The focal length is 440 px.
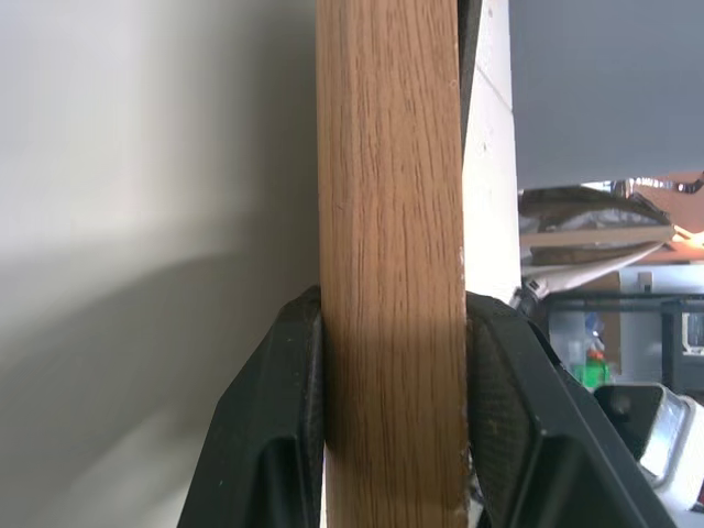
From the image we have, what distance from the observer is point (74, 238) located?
0.276 ft

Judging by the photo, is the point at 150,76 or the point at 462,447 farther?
the point at 150,76

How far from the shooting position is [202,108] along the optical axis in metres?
0.112

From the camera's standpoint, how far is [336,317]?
0.257 feet

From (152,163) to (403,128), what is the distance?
0.059 m

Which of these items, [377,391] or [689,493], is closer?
[377,391]

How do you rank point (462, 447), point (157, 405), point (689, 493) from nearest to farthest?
point (462, 447) < point (157, 405) < point (689, 493)

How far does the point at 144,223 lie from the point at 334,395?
0.057 metres

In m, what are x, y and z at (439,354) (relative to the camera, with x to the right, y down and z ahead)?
(0.015, 0.015, 0.074)

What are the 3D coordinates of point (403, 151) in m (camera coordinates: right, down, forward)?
(0.010, -0.021, 0.079)

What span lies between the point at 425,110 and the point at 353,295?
1.45 inches

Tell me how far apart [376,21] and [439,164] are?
0.031 metres

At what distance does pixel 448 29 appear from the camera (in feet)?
0.271

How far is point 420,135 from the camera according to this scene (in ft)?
0.261

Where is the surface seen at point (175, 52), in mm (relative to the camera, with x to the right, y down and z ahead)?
(-43, -53, 106)

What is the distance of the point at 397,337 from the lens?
7.5cm

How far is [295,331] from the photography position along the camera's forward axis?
7.6 cm

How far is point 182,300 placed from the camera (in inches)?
4.08

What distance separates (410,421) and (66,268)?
0.070 meters

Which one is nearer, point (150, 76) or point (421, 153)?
point (421, 153)

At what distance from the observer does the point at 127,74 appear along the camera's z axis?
0.095m

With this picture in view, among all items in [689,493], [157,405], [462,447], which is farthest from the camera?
[689,493]

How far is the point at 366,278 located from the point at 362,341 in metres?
0.011
